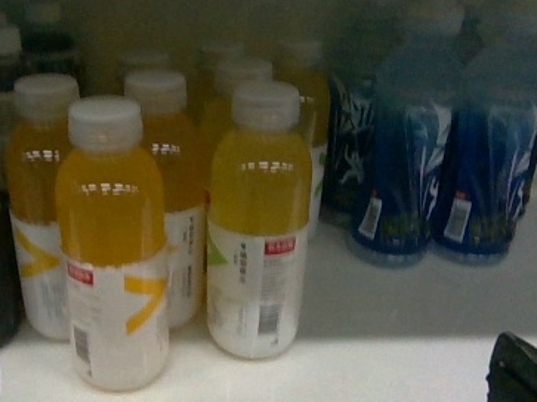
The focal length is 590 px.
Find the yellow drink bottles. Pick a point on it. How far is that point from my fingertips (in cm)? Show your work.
Where the fingertips would meet: at (238, 363), depth ≈ 10.1 cm
Yellow drink bottles: at (117, 243), depth ≈ 32.7 cm
Ahead = object depth - fingertip depth = 32.7 - 10.1 = 22.6 cm
Right of the fingertips ≈ -4.7 cm
Down from the fingertips ≈ -1.6 cm
Distance = √(ahead² + right² + down²) = √(22.6² + (-4.7)² + (-1.6)²) = 23.1 cm
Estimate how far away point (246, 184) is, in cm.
35.2
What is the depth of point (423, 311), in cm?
46.7
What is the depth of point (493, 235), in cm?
50.5
